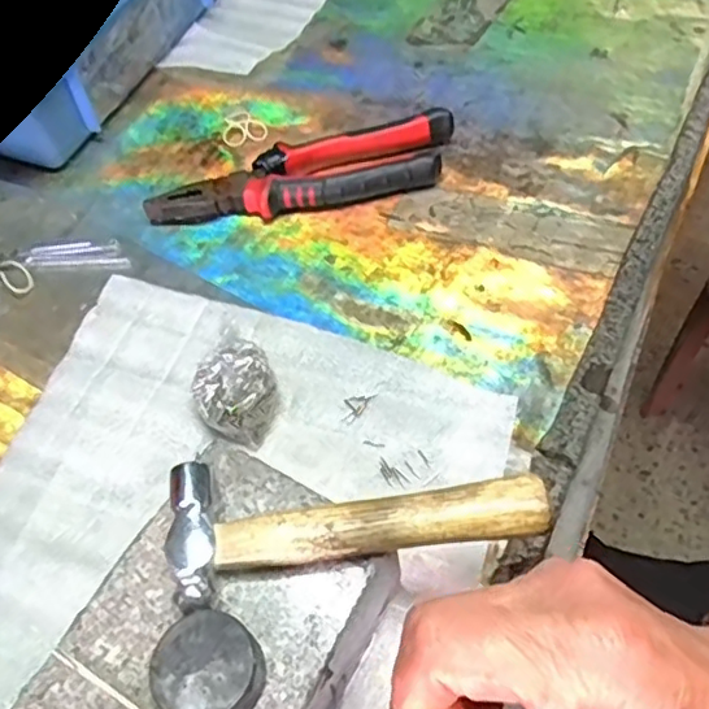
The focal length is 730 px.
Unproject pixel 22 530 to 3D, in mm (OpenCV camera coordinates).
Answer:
(-170, 90, 374)

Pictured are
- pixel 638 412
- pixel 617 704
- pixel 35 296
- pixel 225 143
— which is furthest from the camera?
pixel 638 412

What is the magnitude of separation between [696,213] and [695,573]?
0.945 metres

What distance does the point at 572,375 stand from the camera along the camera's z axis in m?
0.406

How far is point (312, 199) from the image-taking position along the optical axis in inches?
19.26

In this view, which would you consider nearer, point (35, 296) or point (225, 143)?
point (35, 296)

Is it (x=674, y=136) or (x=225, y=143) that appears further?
(x=225, y=143)

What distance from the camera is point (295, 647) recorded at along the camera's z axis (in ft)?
0.917

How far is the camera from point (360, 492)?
0.376 m

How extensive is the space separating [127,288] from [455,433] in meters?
0.231

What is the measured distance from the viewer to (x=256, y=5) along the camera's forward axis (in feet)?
2.136

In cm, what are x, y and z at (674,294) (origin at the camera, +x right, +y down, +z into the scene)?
(49.8, -9.4, 113.4)

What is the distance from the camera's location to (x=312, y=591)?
11.42 inches

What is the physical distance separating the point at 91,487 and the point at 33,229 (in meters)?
0.217

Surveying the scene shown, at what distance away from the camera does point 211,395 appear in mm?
391

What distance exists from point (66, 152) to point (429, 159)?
0.270m

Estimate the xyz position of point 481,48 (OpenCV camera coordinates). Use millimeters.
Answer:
(102, -248, 590)

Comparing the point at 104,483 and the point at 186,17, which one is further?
the point at 186,17

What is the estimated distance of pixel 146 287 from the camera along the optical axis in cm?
46.8

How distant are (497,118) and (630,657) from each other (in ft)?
1.452

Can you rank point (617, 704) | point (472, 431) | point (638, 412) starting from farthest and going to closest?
point (638, 412), point (472, 431), point (617, 704)

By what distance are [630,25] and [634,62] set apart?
49mm

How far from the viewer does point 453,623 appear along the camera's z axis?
7.24 inches
